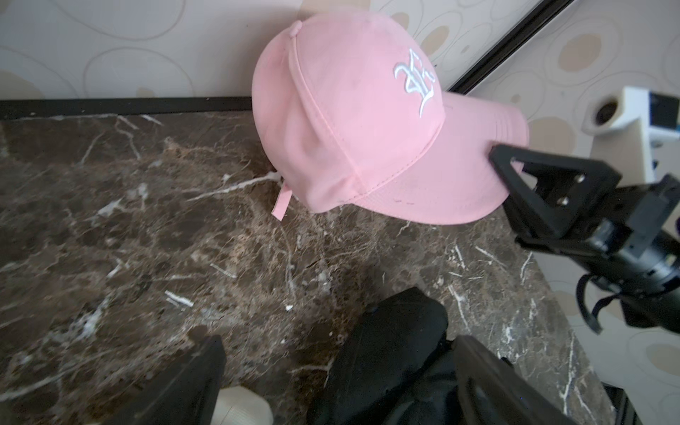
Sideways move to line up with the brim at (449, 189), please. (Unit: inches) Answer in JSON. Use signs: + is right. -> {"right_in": 3.9}
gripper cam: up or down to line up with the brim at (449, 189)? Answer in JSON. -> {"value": "up"}
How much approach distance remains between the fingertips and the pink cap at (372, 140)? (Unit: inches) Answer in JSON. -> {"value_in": 4.8}
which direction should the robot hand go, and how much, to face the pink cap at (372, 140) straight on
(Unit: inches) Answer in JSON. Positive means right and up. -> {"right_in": 1.0, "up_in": 2.0}
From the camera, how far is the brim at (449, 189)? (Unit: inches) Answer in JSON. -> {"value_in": 8.2}
